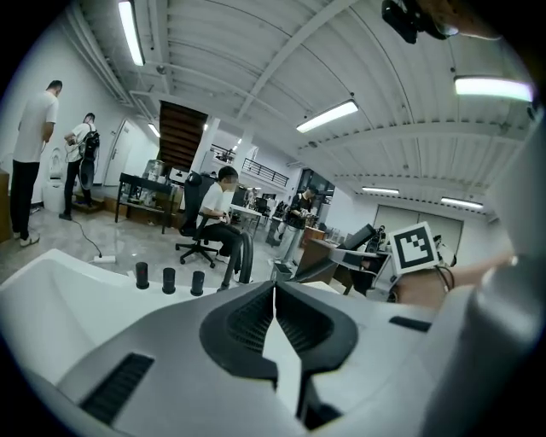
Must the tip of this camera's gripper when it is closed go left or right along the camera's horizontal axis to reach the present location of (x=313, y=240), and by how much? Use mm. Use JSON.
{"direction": "right", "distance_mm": 475}

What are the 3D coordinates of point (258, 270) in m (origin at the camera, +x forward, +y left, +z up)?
(1.997, 0.226, -0.843)

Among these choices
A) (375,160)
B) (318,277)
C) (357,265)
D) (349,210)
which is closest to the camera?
(357,265)

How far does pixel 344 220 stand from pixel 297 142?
3.729 metres

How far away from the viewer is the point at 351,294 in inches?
73.90

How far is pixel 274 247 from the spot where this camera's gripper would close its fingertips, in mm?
3396

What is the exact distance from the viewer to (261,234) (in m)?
4.513

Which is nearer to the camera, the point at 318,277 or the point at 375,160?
the point at 318,277

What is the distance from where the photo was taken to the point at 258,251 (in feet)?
9.367

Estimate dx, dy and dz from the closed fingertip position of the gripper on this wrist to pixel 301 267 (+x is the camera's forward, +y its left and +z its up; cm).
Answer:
(142.4, -35.0, -56.5)

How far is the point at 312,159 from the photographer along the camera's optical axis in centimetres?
385.6

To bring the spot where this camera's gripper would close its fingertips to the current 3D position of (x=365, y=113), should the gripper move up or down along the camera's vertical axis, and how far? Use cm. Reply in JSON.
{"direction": "up", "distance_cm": 178.6}

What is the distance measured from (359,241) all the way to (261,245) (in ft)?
10.510

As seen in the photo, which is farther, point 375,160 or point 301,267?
point 375,160

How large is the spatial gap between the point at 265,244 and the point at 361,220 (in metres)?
4.013

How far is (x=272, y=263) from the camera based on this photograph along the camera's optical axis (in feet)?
7.732

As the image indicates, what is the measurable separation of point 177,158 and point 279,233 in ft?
13.841

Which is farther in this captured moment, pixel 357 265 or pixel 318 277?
pixel 318 277

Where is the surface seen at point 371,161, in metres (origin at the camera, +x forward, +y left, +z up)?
(2.747, -2.591, 1.488)

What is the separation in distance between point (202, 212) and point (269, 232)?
250.0cm

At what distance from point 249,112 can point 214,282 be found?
336.0 centimetres

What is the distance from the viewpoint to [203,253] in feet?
5.517

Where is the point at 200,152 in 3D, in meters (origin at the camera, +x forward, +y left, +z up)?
(2.780, 1.800, 1.652)

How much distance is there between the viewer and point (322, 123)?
178.2 centimetres

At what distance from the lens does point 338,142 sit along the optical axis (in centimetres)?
239.4

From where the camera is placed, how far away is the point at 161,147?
3.080 meters

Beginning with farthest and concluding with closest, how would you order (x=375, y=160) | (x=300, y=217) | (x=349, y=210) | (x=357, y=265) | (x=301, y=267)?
1. (x=349, y=210)
2. (x=375, y=160)
3. (x=300, y=217)
4. (x=301, y=267)
5. (x=357, y=265)
